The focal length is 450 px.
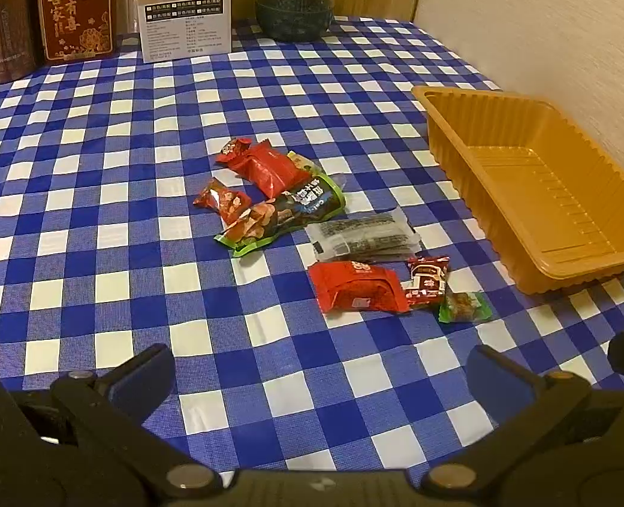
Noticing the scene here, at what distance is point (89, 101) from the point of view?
1.631 ft

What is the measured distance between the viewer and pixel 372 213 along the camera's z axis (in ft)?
1.331

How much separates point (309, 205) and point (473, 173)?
14.4 centimetres

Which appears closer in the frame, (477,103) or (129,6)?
(477,103)

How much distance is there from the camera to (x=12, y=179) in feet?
1.259

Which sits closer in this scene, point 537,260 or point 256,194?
point 537,260

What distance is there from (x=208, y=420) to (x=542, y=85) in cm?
61.1

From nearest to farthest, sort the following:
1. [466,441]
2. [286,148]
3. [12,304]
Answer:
[466,441], [12,304], [286,148]

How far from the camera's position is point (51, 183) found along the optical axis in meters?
0.387

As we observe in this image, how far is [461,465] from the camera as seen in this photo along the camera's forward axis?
0.204ft

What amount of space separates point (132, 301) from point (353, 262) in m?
0.169

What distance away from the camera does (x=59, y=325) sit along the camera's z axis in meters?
0.288

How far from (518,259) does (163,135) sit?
38.0cm

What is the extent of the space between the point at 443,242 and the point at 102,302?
0.952 feet

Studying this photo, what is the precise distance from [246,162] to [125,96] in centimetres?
23.7

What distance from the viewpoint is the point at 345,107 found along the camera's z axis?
53.5 cm

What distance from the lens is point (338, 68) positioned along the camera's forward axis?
2.005ft

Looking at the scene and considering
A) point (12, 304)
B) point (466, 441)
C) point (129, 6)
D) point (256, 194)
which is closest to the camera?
point (466, 441)

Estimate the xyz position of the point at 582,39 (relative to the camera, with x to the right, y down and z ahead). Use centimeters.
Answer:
(36.3, -28.6, 47.0)

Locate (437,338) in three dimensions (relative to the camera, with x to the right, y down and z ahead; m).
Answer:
(0.092, 0.063, 0.318)

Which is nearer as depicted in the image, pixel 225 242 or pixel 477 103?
pixel 225 242

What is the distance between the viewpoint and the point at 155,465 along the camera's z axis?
0.062 meters

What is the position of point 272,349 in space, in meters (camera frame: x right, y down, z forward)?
(-0.027, 0.066, 0.302)
